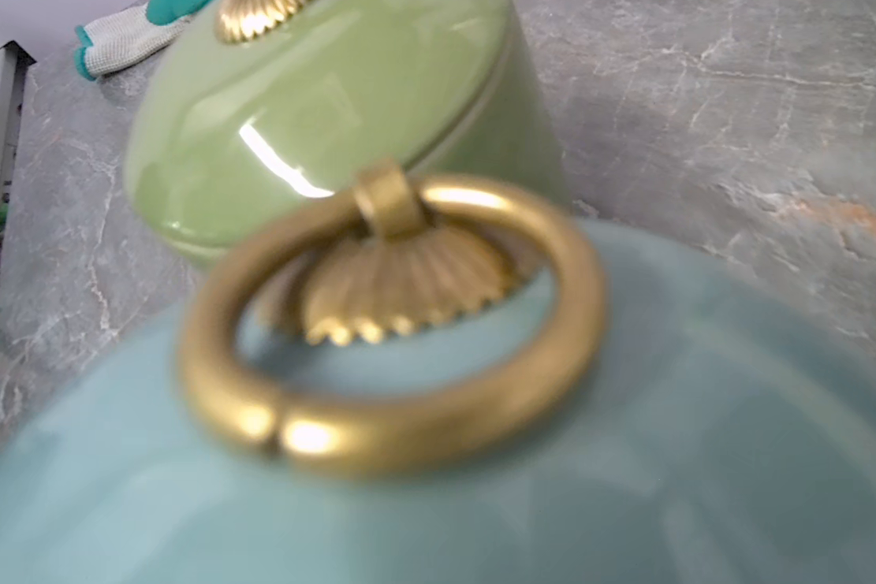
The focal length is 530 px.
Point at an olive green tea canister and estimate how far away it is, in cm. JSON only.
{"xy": [355, 57], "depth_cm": 8.1}
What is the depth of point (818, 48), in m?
0.166
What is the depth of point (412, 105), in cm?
7.9
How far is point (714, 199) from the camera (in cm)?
14.6
